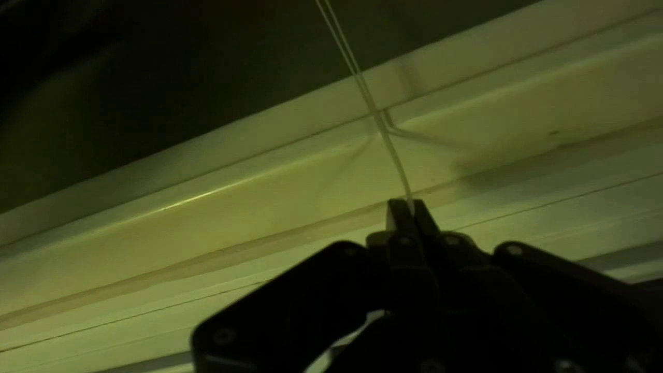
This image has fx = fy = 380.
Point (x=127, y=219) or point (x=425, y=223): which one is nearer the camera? Point (x=425, y=223)
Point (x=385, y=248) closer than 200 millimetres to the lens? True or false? True
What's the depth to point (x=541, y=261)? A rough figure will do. 115 millimetres
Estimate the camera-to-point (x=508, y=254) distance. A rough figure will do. 118 millimetres
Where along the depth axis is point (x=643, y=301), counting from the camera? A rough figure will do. 97 millimetres
